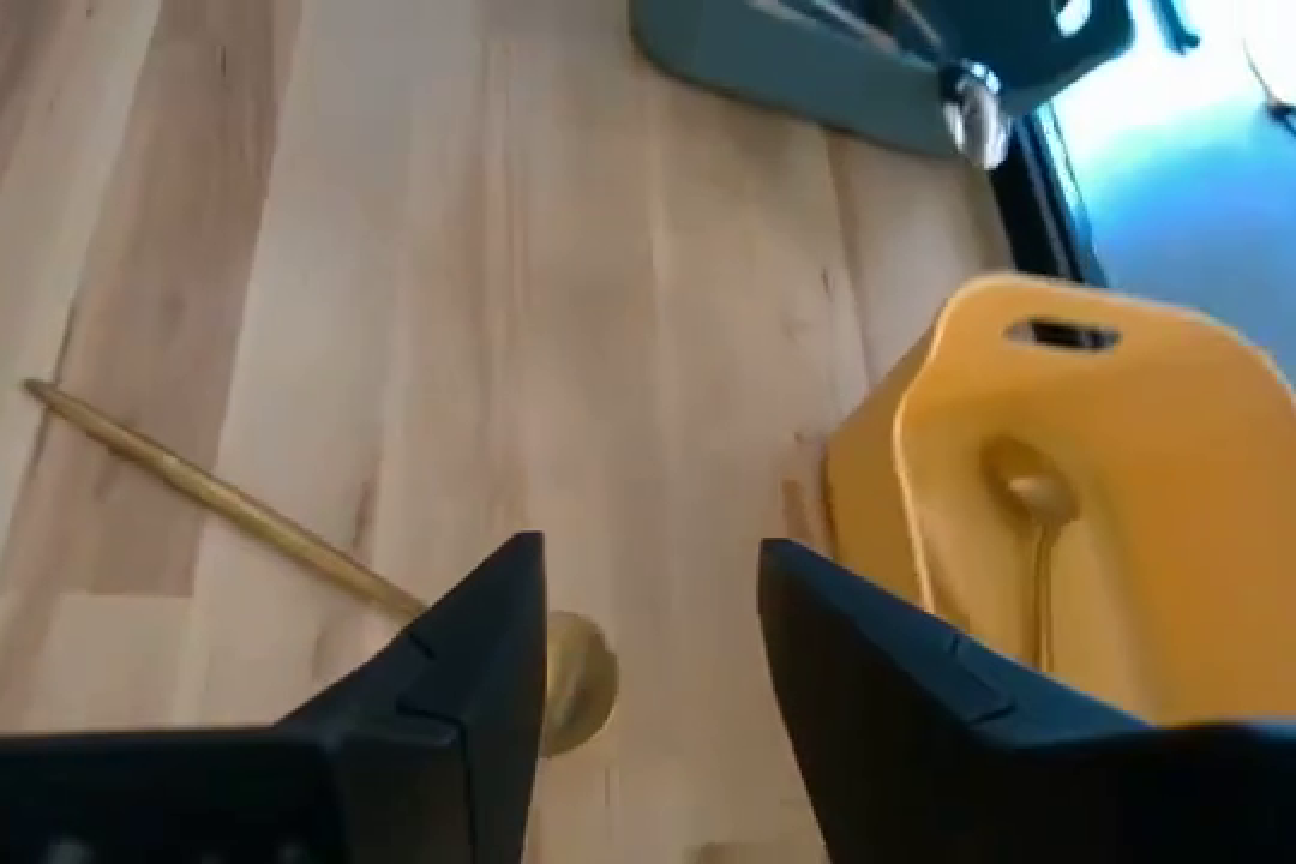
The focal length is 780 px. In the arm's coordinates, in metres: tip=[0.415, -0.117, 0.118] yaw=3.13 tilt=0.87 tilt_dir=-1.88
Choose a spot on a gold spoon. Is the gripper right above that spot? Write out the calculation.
Gold spoon: pixel (229, 502)
Going straight down, the gripper lands at: (493, 688)
Error right in the picture ≈ -0.076 m
Error up in the picture ≈ 0.043 m
Picture right, in the arm's axes = (cos(yaw), sin(yaw)) = (cos(3.13), sin(3.13)) = (-1.000, 0.012)
Picture up, in the arm's axes = (-sin(yaw), cos(yaw)) = (-0.012, -1.000)
Move = error right * picture right + error up * picture up = -0.076 * (-1.000, 0.012) + 0.043 * (-0.012, -1.000) = (0.075, -0.044) m
Target = tip + move = (0.415, -0.117) + (0.075, -0.044) = (0.490, -0.161) m
Distance to move = sqrt(0.075^2 + (-0.044)^2) = 0.087 m
Lined up (within 0.02 m)? 0.087 >= 0.02, so no
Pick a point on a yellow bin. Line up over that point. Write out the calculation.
Yellow bin: pixel (1088, 411)
Going straight down, the gripper lands at: (493, 688)
Error right in the picture ≈ 0.207 m
Error up in the picture ≈ 0.101 m
Picture right, in the arm's axes = (cos(yaw), sin(yaw)) = (cos(3.13), sin(3.13)) = (-1.000, 0.012)
Picture up, in the arm's axes = (-sin(yaw), cos(yaw)) = (-0.012, -1.000)
Move = error right * picture right + error up * picture up = 0.207 * (-1.000, 0.012) + 0.101 * (-0.012, -1.000) = (-0.208, -0.099) m
Target = tip + move = (0.415, -0.117) + (-0.208, -0.099) = (0.207, -0.216) m
Distance to move = sqrt((-0.208)^2 + (-0.099)^2) = 0.230 m
Lined up already (within 0.02 m)? 0.230 >= 0.02, so no
